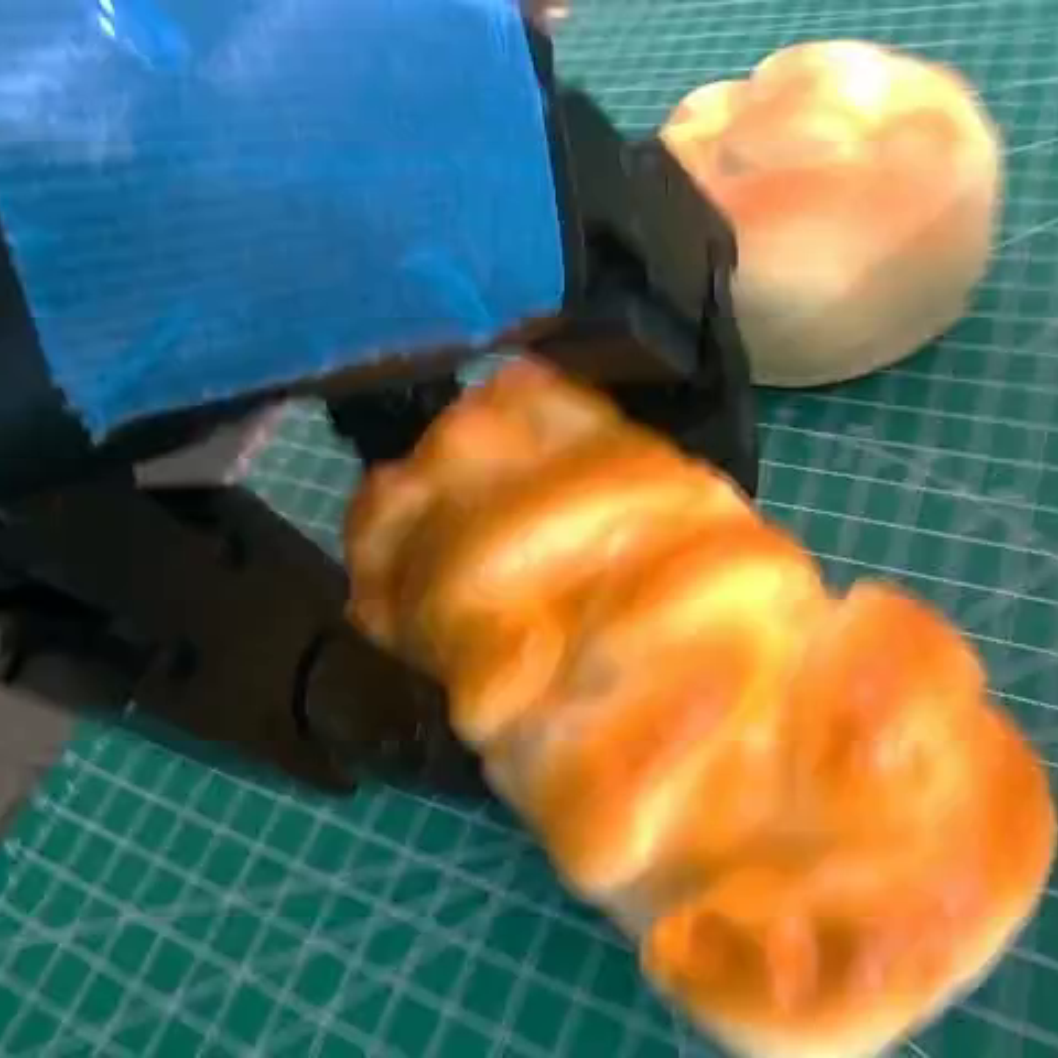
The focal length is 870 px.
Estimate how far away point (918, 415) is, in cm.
18.0
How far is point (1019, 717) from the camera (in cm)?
14.2
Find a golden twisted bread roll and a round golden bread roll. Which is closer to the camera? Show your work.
Golden twisted bread roll: at (715, 825), depth ≈ 9.8 cm
Round golden bread roll: at (847, 159), depth ≈ 16.3 cm
Comparison: 9.8 < 16.3
Closer to the camera: golden twisted bread roll
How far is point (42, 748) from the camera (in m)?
0.191
